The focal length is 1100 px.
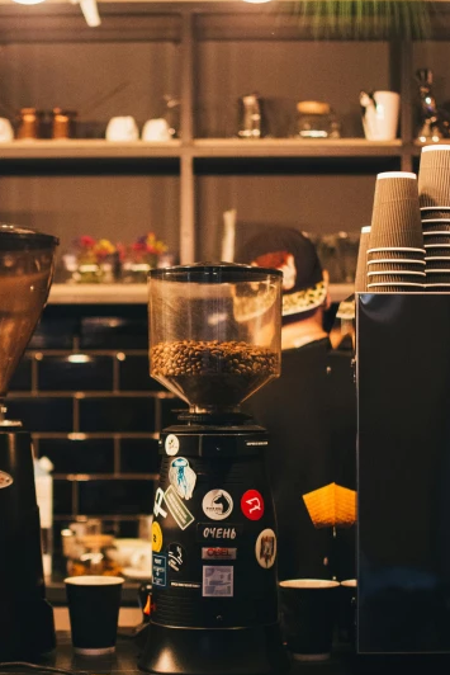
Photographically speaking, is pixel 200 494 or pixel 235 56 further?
pixel 235 56

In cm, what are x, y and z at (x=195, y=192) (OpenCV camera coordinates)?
(-9, -45, 341)

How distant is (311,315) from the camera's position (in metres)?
2.29

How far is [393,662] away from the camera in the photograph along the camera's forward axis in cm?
141

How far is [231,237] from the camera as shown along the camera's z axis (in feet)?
10.5

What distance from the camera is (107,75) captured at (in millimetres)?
3472

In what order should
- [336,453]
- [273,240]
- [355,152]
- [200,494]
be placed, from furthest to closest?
[355,152] > [273,240] > [336,453] > [200,494]

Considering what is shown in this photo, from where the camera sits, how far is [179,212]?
11.3 feet

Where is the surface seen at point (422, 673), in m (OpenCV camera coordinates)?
(0.26, 0.43, 1.42)

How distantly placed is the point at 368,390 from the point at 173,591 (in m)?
0.36

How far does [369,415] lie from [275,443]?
0.67 meters

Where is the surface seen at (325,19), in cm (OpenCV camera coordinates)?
(29, -92, 321)

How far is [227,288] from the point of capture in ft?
4.92

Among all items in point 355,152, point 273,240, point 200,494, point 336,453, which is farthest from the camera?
point 355,152

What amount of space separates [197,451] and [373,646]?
337 millimetres

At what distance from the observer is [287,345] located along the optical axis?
2.25 m

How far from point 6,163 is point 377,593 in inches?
87.1

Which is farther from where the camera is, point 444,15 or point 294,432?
point 444,15

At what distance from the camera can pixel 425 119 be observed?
3.16 meters

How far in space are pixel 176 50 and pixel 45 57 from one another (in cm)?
42

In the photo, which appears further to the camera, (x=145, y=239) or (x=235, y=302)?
(x=145, y=239)

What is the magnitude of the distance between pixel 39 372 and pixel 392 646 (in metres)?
2.22

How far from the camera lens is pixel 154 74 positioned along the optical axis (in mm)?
3464
